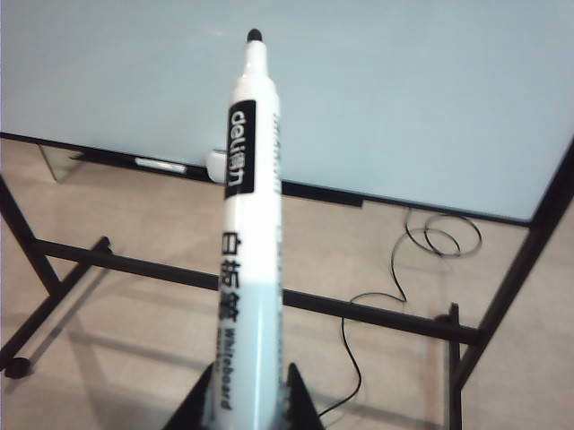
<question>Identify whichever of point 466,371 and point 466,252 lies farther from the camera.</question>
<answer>Point 466,252 lies farther out.</answer>
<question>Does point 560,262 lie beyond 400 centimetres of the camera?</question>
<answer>Nope.</answer>
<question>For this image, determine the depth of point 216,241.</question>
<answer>Around 161.4 centimetres.</answer>
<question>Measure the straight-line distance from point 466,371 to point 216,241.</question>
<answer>roughly 99.2 centimetres</answer>
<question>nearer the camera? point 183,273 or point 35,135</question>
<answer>It looks like point 35,135 is nearer.</answer>
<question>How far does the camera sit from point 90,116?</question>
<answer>Close to 80.0 centimetres.</answer>
